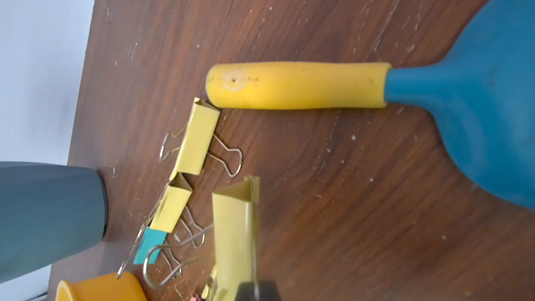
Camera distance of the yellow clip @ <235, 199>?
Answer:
4.4 in
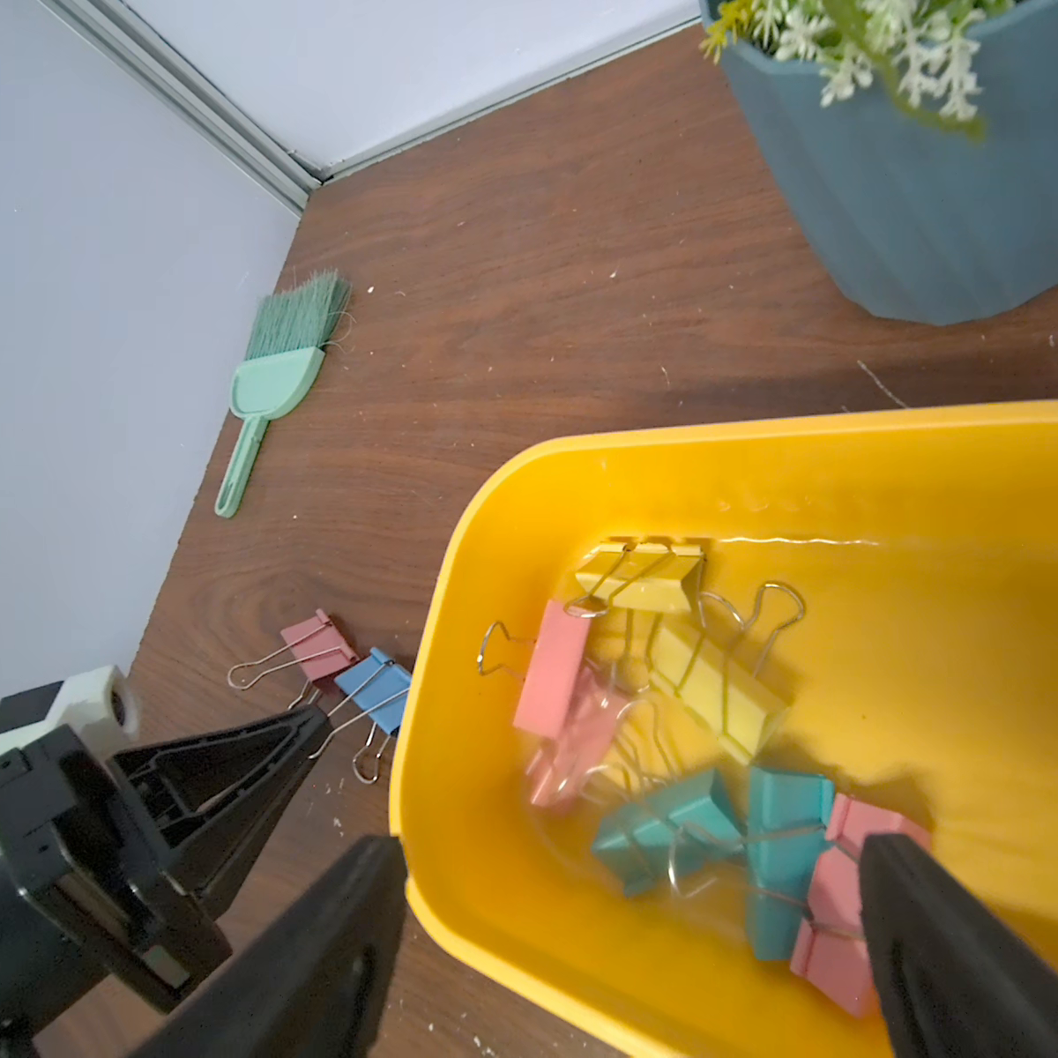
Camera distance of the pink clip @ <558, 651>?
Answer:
10.0 in
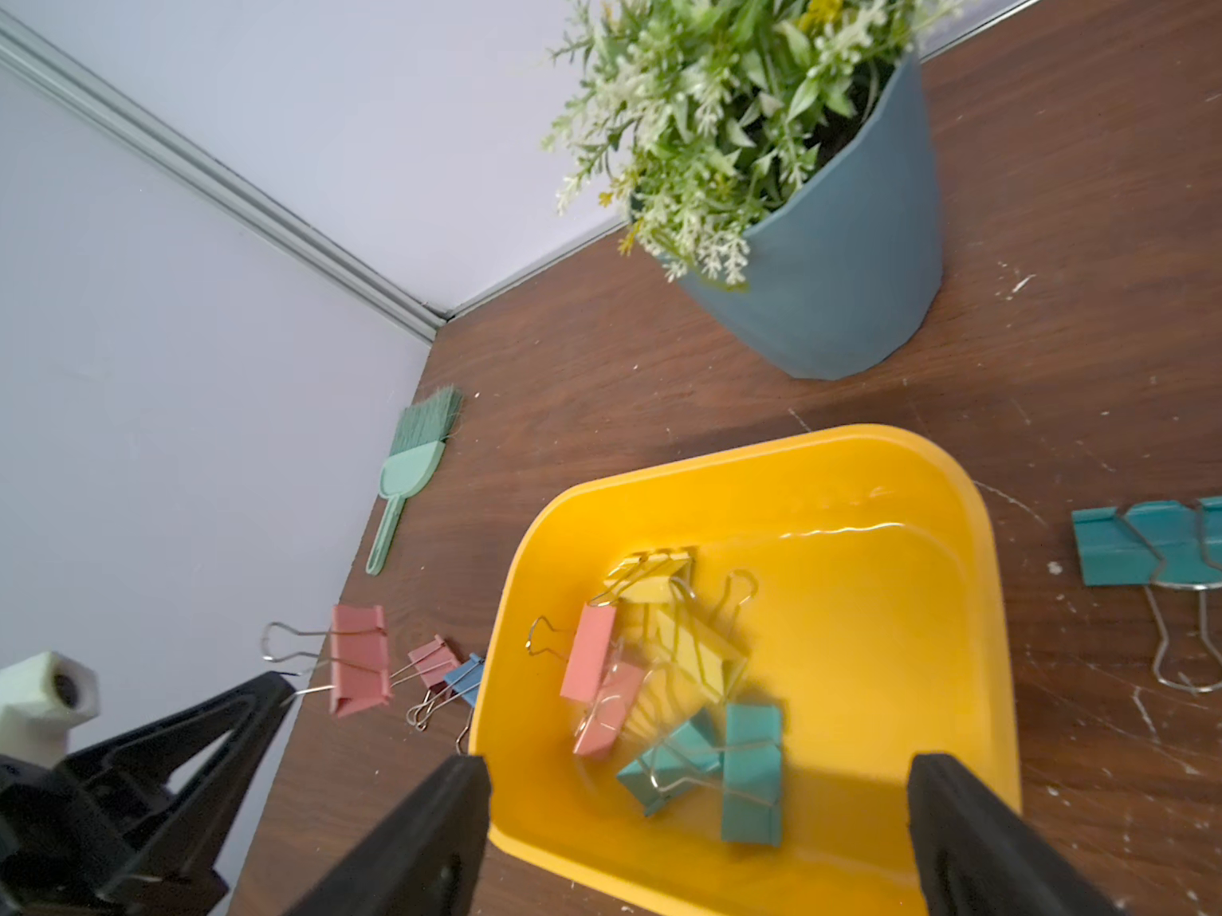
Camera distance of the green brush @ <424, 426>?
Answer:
24.5 in
